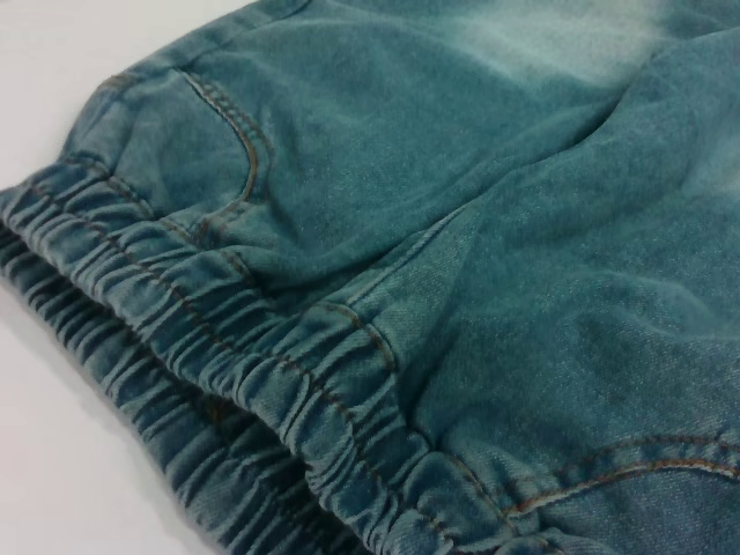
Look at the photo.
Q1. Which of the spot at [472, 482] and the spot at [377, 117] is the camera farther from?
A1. It's the spot at [377, 117].

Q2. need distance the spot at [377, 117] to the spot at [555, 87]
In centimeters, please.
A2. ~10.6 centimeters

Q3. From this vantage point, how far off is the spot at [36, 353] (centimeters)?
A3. Around 23.3 centimeters.

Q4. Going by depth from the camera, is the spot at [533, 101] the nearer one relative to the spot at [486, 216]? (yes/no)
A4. no

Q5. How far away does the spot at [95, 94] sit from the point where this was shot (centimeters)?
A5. About 30.0 centimeters from the camera.

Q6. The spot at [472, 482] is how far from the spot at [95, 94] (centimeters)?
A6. About 21.9 centimeters apart.

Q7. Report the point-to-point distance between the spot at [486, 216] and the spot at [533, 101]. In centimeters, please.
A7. Looks like 10.3 centimeters.

